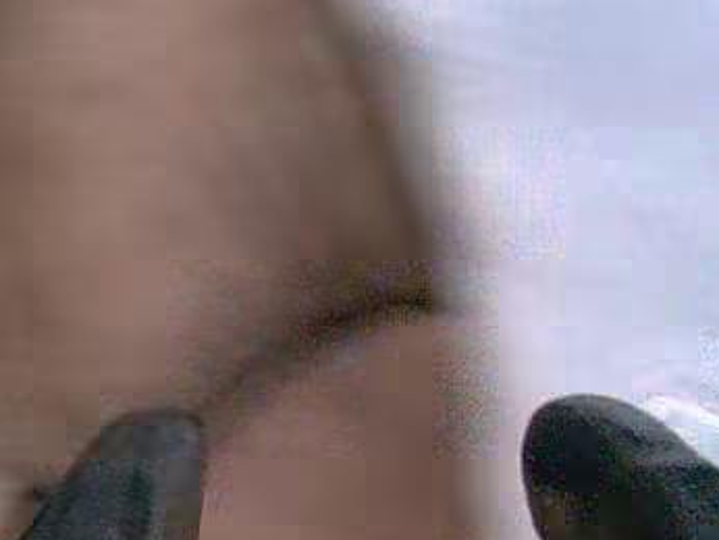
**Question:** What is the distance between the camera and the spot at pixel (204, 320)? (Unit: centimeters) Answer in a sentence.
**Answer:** The camera sees the spot at pixel (204, 320) at a depth of 47.0 centimeters.

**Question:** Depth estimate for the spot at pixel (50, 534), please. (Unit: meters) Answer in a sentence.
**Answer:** The spot at pixel (50, 534) sits 0.067 meters from the camera.

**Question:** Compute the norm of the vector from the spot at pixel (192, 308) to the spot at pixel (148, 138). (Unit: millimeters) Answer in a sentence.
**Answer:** The vector from the spot at pixel (192, 308) to the spot at pixel (148, 138) has a length of 94 millimeters.

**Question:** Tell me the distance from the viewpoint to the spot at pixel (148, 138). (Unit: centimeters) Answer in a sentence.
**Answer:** Looking through the camera, the spot at pixel (148, 138) is about 44.0 centimeters away.

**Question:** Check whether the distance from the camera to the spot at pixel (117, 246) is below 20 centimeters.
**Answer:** No

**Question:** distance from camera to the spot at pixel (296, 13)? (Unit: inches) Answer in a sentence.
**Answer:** The camera is separated from the spot at pixel (296, 13) by 18.8 inches.

